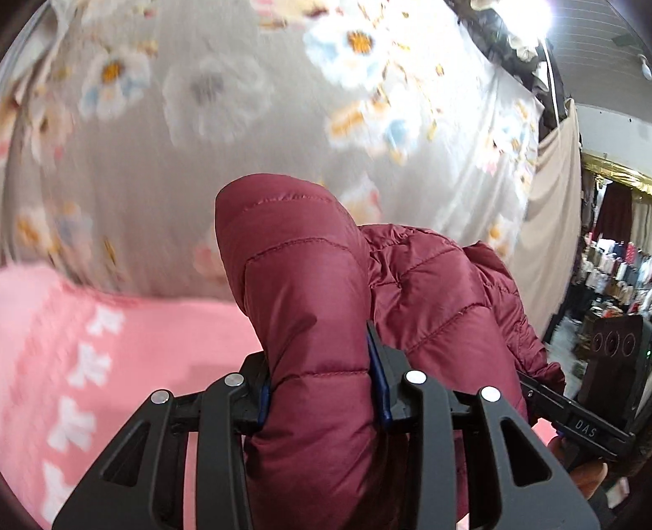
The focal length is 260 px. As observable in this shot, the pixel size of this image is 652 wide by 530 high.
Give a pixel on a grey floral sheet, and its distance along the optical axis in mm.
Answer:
[240,117], 401 mm

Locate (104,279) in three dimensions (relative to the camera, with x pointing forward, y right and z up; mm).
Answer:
(446, -534, -36)

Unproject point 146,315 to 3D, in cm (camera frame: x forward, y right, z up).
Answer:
(49.6, -43.2, -12.3)

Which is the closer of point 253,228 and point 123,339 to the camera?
point 253,228

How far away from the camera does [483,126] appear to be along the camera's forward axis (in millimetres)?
657

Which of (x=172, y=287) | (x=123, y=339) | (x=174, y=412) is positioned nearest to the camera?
(x=174, y=412)

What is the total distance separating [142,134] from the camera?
33.6cm

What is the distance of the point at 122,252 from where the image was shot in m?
0.43

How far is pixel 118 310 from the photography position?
463mm

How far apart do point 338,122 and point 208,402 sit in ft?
1.83

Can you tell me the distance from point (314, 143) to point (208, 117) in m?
0.23

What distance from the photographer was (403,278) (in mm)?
149

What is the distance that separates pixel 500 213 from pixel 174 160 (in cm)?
101.7

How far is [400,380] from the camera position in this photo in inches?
3.03

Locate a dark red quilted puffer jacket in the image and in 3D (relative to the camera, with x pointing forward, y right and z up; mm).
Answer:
(307, 293), at (90, -7, -10)

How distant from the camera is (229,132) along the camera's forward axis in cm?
40.8

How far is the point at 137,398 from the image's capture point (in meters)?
0.31

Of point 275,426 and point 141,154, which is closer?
point 275,426

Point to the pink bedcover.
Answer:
(75,359)

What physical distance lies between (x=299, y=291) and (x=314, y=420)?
0.04 m
